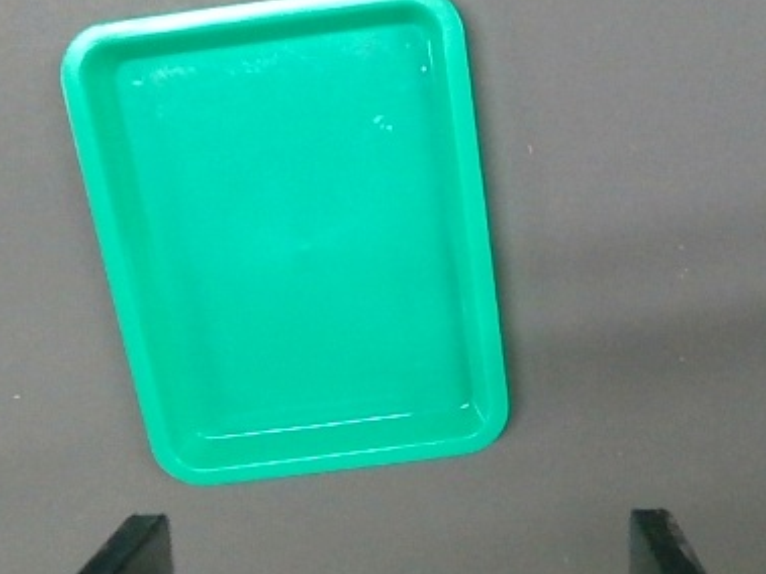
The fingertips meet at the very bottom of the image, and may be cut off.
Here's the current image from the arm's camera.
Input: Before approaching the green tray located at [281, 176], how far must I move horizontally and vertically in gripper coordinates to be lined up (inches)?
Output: left: 4.3 and up: 3.6
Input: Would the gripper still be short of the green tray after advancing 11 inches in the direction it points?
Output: yes
